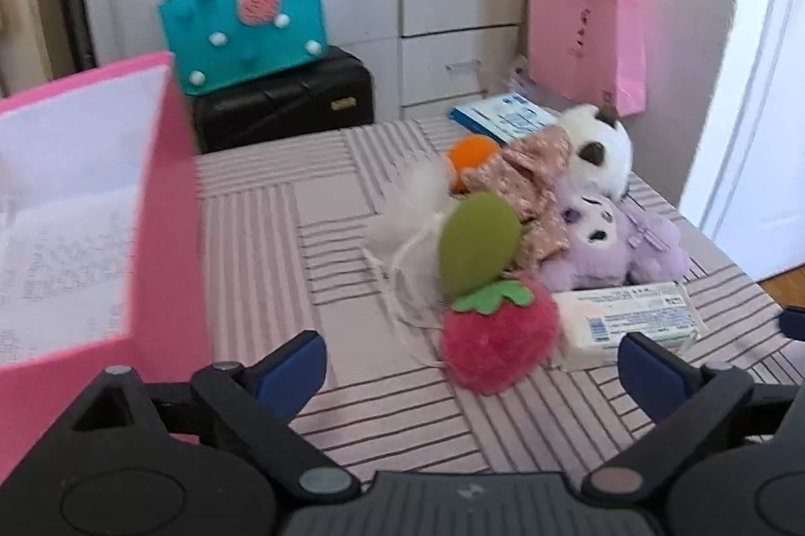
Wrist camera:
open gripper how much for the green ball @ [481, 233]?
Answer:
0.051 m
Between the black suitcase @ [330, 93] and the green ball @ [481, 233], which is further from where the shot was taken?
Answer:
The black suitcase
